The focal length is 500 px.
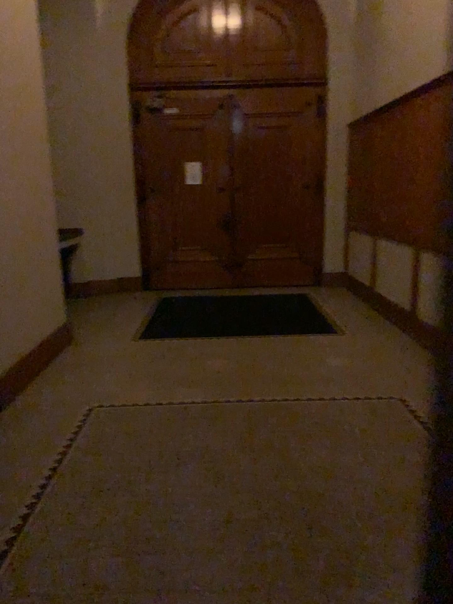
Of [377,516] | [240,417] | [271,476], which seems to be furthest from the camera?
[240,417]

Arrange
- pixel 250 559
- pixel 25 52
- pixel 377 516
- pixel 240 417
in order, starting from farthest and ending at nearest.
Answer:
1. pixel 25 52
2. pixel 240 417
3. pixel 377 516
4. pixel 250 559

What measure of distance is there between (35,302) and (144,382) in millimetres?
1303

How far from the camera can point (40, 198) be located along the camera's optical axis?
4.57 metres

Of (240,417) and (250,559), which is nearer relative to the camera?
(250,559)

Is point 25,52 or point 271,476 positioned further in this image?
point 25,52

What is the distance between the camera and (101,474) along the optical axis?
8.43 feet

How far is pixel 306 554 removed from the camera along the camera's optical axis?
198 cm

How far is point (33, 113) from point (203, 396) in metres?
2.96

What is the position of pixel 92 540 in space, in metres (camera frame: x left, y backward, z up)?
(0.55, -2.08, -1.02)

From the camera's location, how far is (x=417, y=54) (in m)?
4.30

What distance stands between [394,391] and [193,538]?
196 centimetres

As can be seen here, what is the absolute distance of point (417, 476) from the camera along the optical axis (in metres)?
2.48

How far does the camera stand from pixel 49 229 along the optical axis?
485cm

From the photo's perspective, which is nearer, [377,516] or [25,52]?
[377,516]

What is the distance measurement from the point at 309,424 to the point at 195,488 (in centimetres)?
91

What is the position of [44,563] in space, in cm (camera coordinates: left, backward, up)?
(71, -196, -105)

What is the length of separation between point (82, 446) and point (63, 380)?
1132mm

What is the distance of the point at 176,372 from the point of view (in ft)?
13.1

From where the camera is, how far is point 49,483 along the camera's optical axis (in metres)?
2.50

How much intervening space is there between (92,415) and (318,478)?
1540mm

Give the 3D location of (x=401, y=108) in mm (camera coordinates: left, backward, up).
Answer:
(-1603, -4578, 1706)

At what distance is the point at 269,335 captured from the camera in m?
4.92
